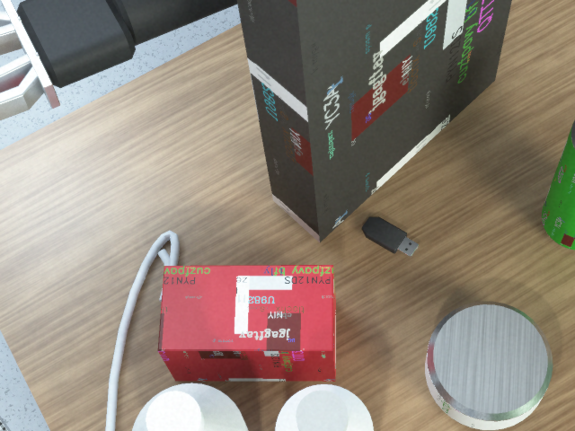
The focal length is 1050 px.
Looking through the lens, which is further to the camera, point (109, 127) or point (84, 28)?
point (109, 127)

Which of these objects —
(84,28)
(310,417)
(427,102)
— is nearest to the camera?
(310,417)

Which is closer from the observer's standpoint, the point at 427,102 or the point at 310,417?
the point at 310,417

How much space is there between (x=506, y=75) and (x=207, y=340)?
338 mm

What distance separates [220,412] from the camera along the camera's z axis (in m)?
0.605

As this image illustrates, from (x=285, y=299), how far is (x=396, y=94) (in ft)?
0.514

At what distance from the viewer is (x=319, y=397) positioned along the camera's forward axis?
60.9 cm

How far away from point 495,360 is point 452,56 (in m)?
0.213

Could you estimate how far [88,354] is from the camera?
772 mm

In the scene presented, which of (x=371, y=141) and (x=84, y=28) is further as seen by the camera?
(x=371, y=141)

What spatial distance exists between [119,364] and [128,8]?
0.858ft

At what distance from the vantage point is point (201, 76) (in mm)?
867

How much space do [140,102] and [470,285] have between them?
1.000 feet

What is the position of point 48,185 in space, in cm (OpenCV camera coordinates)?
(-18.9, -2.4, 83.3)

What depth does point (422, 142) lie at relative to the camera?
32.12 inches

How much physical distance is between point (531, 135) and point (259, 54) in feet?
0.974

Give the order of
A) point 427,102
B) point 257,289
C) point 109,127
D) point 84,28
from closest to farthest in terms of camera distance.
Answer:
point 84,28
point 257,289
point 427,102
point 109,127

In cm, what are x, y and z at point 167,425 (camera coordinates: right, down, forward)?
(-6.5, 11.3, 56.8)

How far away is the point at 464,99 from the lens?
2.694ft

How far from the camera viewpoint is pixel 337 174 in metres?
0.726

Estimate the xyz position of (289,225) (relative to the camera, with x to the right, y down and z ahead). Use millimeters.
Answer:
(2, 8, 805)

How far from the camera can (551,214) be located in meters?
0.759

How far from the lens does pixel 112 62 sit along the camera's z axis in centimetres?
65.3
